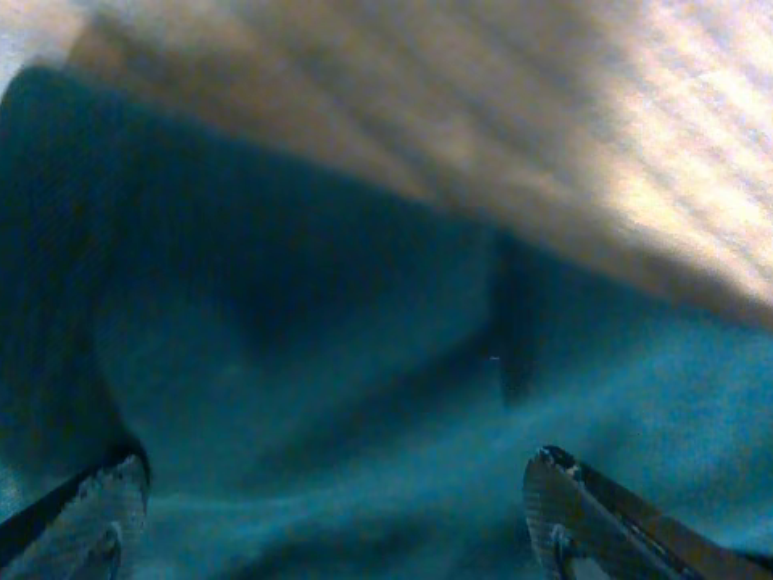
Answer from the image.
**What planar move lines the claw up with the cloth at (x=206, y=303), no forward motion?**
27mm left and 21mm up.

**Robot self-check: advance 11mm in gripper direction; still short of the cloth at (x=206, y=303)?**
yep

